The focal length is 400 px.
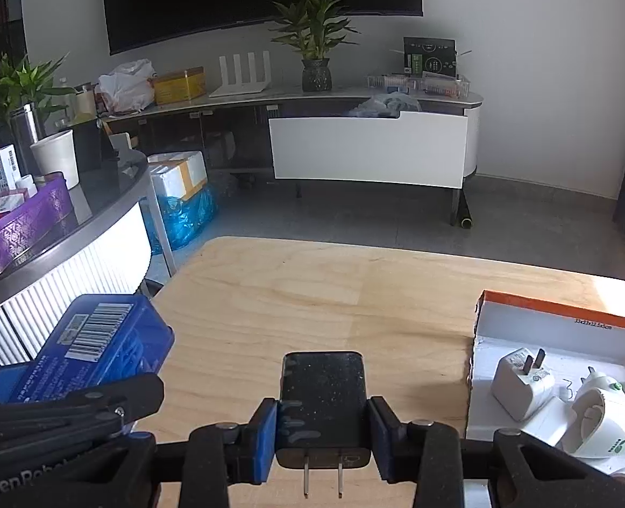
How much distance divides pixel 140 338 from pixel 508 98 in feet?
5.050

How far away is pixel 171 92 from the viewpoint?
1.461m

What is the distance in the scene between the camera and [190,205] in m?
1.312

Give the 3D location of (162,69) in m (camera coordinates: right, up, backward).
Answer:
(-0.663, 0.846, -1.581)

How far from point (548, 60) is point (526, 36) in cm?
11.9

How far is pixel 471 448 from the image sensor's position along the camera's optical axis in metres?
0.078

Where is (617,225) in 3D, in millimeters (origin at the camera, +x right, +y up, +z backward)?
(1198, 163, -1251)

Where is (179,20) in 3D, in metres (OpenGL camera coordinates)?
(-0.551, 0.998, -1.415)

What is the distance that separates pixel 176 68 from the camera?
156.4 cm

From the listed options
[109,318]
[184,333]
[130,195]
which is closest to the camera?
[109,318]

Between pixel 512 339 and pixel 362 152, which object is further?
pixel 362 152

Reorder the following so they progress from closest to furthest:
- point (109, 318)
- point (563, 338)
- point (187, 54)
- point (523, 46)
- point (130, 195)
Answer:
point (109, 318), point (563, 338), point (130, 195), point (523, 46), point (187, 54)

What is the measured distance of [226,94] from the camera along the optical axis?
1448mm

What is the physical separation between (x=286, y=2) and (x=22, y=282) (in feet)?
4.297

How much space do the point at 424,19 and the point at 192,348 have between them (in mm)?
1409

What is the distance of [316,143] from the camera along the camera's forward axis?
1168mm

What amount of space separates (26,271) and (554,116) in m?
1.633

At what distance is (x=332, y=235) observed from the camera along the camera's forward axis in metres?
1.286

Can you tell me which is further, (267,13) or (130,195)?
(267,13)

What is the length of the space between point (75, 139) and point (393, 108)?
0.833 meters

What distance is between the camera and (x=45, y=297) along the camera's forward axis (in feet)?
1.612

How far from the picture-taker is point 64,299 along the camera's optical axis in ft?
1.711

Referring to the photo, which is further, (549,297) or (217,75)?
(217,75)
